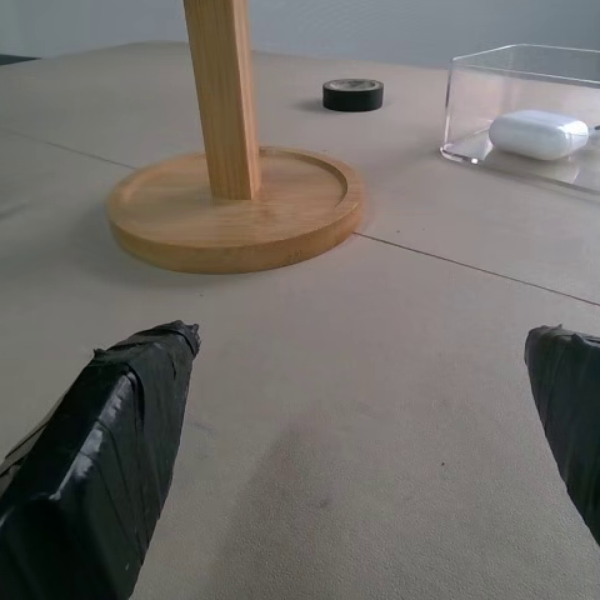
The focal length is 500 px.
The true width of the white earbud case @ (538, 131) is 31 mm.
Measured along its longest side, the white earbud case @ (538, 131) is about 60 mm.
In this image, the depth of the white earbud case @ (538, 131) is roughly 312 mm.
